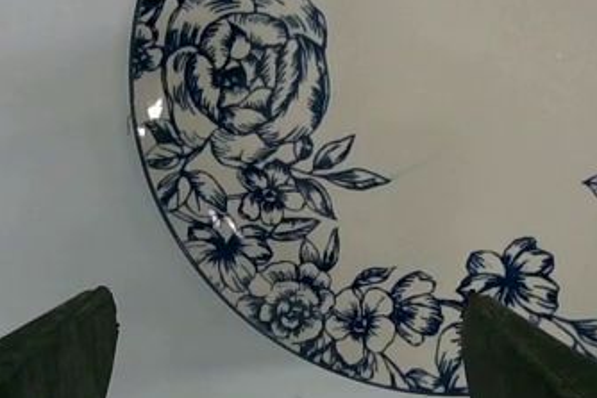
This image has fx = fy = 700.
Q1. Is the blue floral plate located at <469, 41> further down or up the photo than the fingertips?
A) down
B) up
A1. B

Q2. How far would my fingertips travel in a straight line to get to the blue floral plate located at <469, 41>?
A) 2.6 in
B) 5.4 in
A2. B

